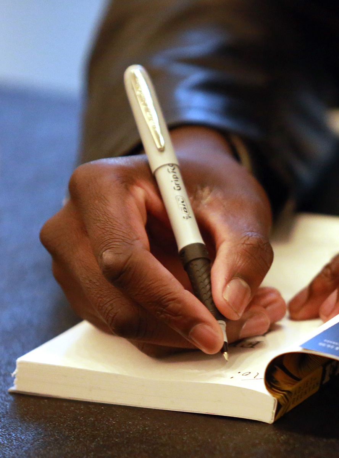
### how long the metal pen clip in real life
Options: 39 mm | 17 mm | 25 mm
39 mm

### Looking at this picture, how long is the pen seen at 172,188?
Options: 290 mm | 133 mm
133 mm

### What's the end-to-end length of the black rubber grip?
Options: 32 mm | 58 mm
32 mm

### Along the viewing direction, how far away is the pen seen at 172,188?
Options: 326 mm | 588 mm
326 mm

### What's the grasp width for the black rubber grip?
9 mm

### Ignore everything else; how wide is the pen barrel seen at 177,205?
10 mm

